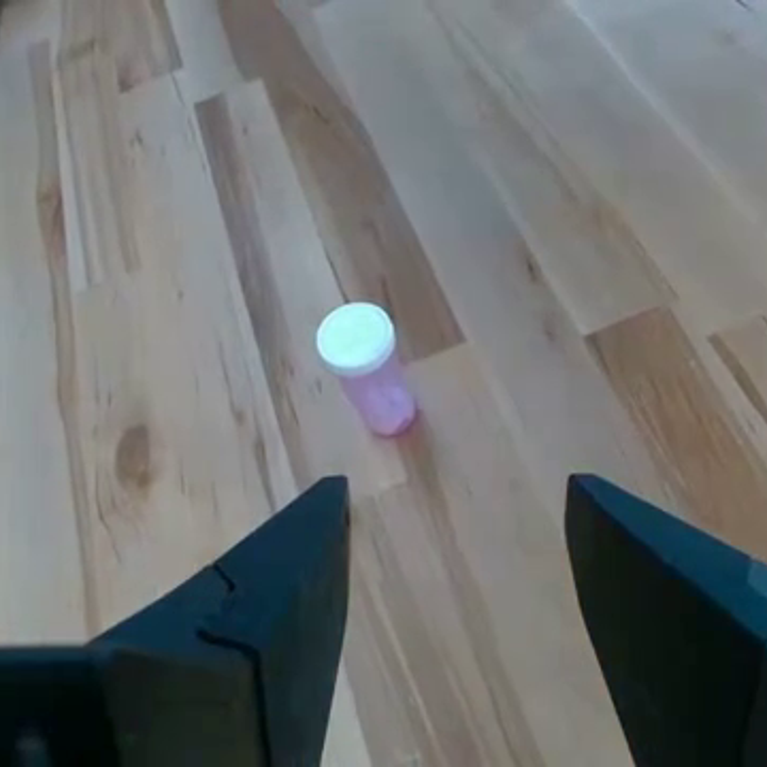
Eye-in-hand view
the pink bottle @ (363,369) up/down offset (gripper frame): 0.8 inches down
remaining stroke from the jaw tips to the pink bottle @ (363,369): 4.9 inches
